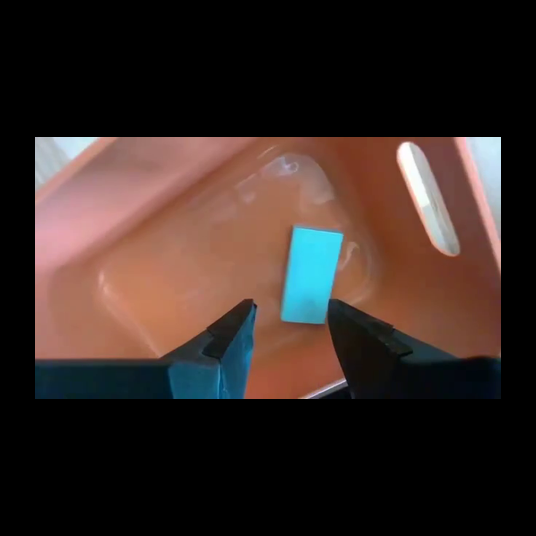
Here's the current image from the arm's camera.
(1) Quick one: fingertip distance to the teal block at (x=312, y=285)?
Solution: 0.047 meters
